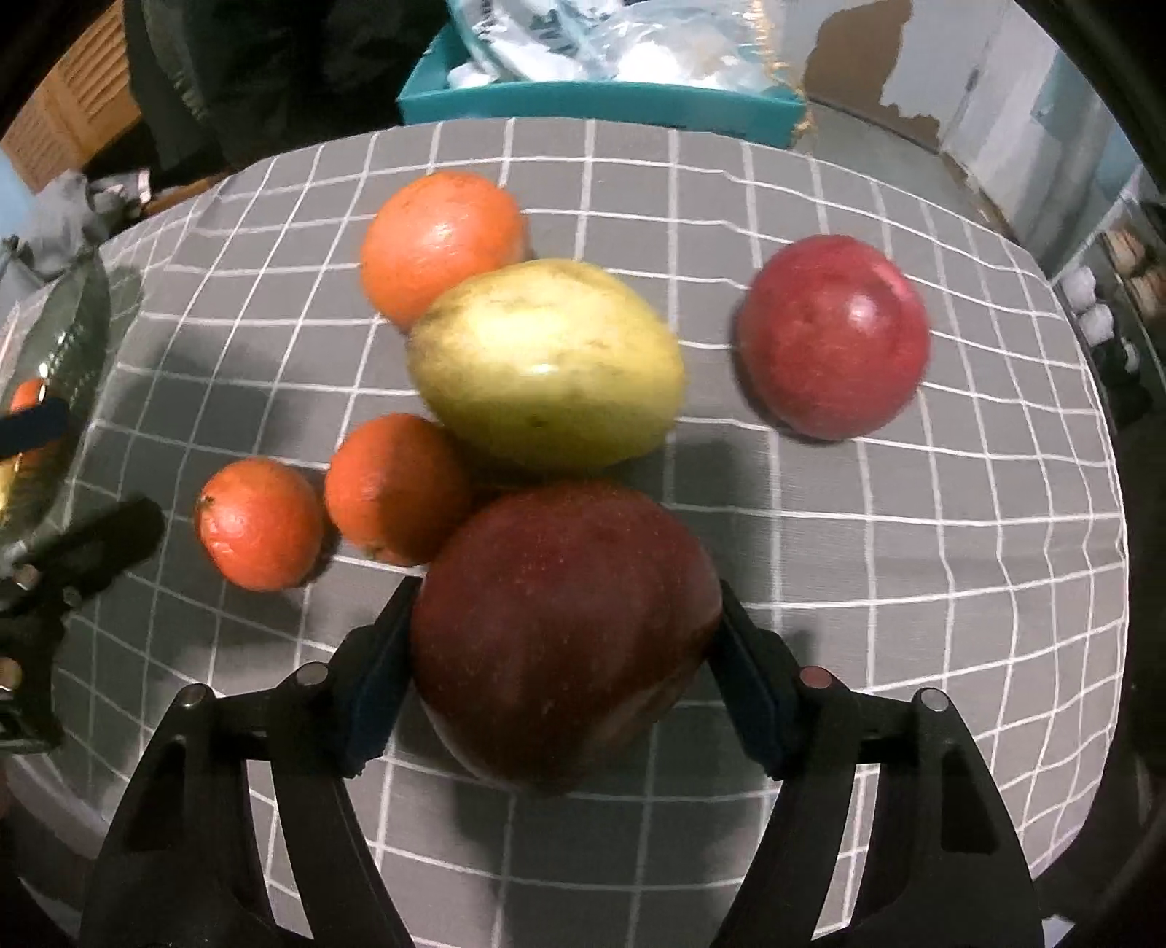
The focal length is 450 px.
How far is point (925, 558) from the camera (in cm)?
13.3
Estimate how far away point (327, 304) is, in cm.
17.5
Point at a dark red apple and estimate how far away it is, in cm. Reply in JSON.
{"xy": [831, 324], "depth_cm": 10.6}
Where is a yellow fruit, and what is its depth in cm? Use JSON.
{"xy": [544, 363], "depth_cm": 10.2}
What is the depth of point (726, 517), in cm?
14.6
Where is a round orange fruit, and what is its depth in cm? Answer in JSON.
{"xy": [447, 228], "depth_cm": 12.3}
